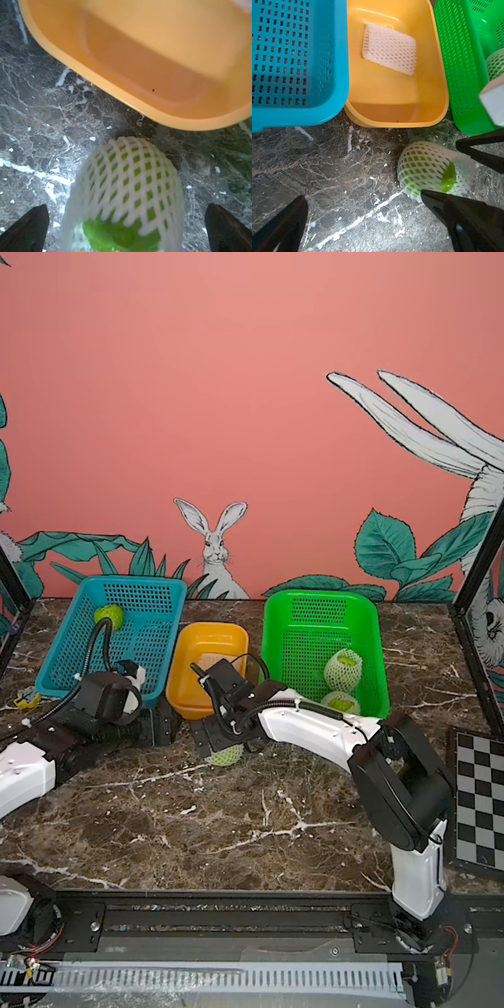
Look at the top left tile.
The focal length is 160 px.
The orange tub at x=191, y=123 is located 2.4 in from the end effector's fingertips.
Distance from the fingertips to the custard apple at x=127, y=193: 0.5 in.
